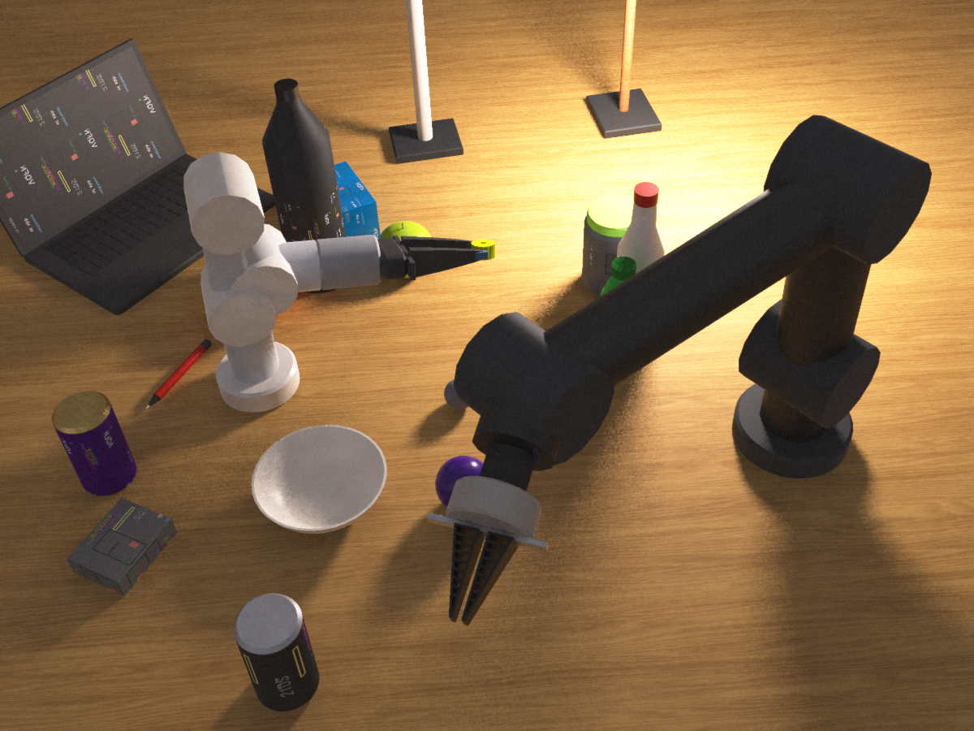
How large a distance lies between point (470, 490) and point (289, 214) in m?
0.623

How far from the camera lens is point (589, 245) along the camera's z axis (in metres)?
1.455

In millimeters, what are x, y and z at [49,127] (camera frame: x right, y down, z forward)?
(-652, -353, 1589)

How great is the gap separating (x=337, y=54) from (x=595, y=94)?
0.510 metres

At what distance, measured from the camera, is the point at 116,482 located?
1.273 m

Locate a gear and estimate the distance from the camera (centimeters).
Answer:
(484, 246), 134.7 centimeters

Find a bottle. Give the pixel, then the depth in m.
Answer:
(301, 170), 1.384 m

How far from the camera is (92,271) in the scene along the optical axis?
5.130 ft

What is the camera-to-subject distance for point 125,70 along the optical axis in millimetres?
1664

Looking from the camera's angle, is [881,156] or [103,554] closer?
[881,156]

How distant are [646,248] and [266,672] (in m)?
0.678

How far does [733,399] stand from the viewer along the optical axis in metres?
1.363

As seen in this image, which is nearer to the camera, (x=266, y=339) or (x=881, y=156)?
(x=881, y=156)

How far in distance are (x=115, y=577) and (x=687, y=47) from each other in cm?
139.9

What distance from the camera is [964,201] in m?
1.636

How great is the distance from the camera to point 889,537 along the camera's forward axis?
47.53 inches

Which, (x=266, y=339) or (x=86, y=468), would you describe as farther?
(x=266, y=339)

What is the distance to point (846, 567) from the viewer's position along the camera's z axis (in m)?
1.181

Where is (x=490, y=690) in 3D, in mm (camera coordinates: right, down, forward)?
(4, 332, 1091)
